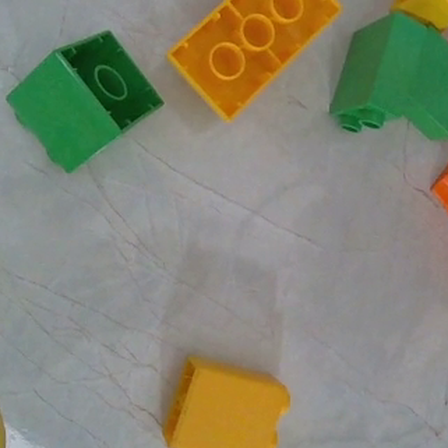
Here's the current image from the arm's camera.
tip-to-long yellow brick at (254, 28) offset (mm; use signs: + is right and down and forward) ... [-6, -44, 137]
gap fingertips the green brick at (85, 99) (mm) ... 116
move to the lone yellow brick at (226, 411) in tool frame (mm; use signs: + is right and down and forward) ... [-17, 83, 80]
